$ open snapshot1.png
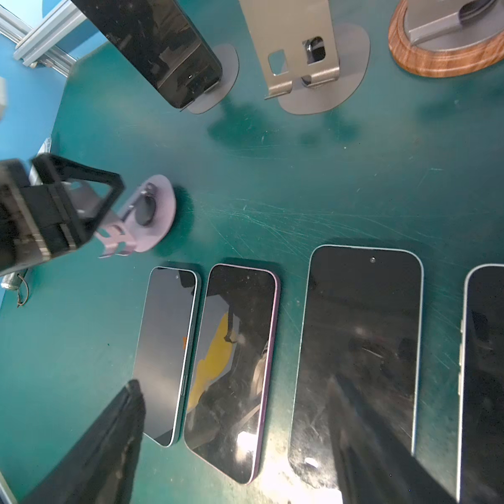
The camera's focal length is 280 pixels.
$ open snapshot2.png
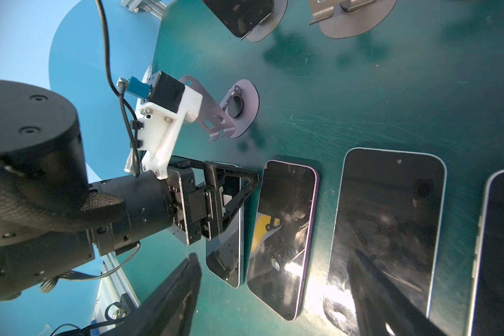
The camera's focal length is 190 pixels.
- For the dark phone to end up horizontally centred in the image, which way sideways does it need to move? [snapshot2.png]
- left
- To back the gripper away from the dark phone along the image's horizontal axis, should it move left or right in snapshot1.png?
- right
